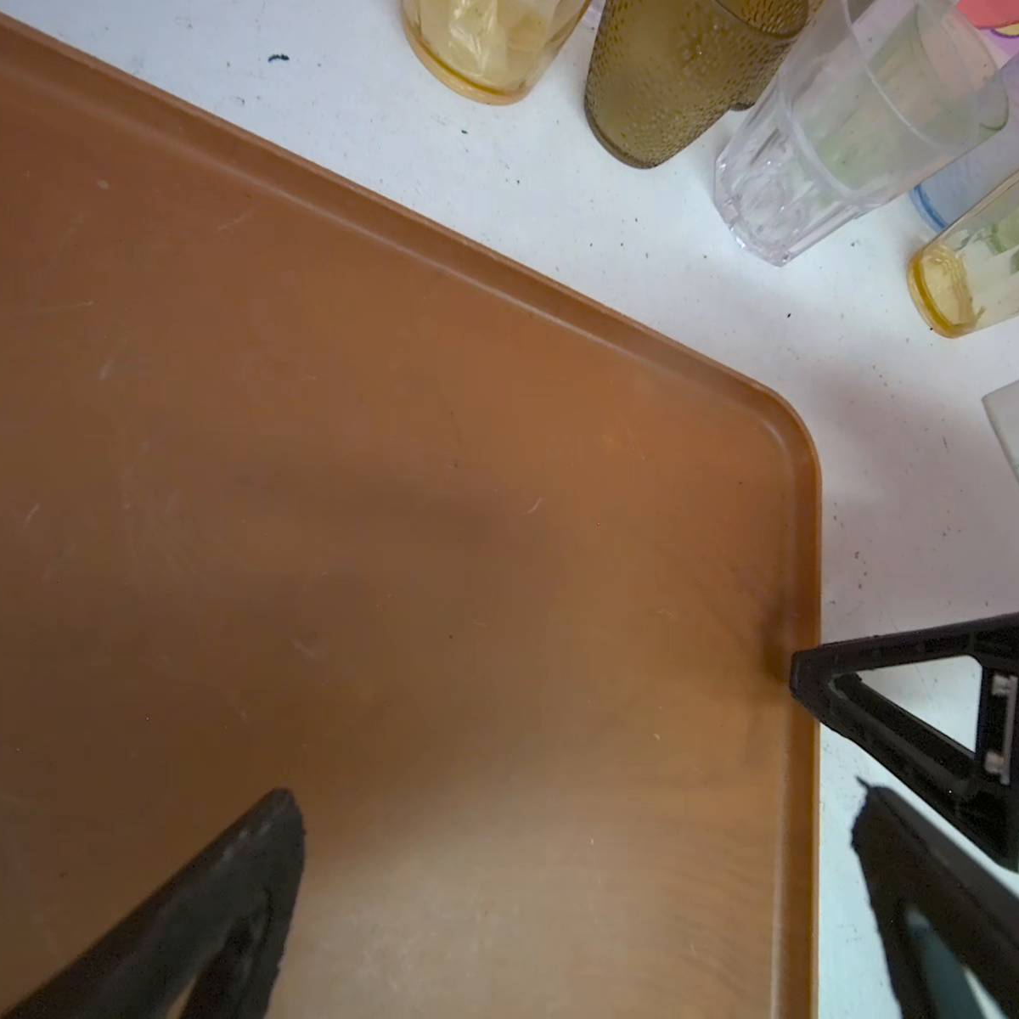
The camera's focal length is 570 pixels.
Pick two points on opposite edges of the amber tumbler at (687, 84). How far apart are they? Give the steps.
Physical size ~ 7.6 cm
Endpoints: (586, 84), (766, 84)
Size in the image = 766 - 586 = 180 px
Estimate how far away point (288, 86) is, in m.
0.20
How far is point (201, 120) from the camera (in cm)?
18.0
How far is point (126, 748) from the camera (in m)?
0.14
